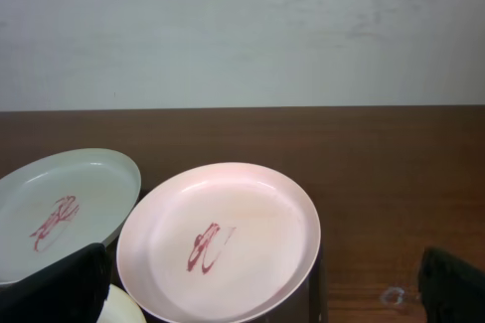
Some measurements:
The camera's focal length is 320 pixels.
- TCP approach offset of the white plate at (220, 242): 173 mm
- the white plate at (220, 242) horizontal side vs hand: left
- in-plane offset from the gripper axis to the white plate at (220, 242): left by 42 mm / down by 147 mm
